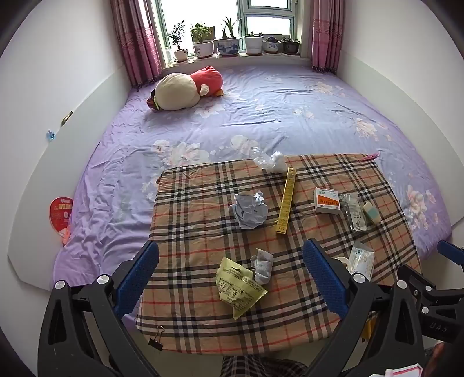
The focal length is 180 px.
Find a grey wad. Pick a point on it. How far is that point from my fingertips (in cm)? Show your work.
Where the fingertips would meet: pixel (230, 237), depth ≈ 13.1 cm
Grey wad: pixel (263, 265), depth ≈ 24.4 cm
Forward = object depth - fingertip depth = 24.4 - 13.1 = 11.3 cm
Right of the fingertips ≈ 4.8 cm
Down from the fingertips ≈ 7.6 cm
Total distance = √(forward² + right² + down²) = √(11.3² + 4.8² + 7.6²) = 14.4 cm
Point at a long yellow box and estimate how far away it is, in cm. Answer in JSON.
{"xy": [286, 200], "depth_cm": 32.2}
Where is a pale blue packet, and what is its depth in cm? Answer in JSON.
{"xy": [361, 258], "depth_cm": 23.4}
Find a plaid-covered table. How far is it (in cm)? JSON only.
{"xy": [203, 325], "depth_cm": 21.5}
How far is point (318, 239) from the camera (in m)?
0.283
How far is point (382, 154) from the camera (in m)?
0.731
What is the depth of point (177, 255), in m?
0.289
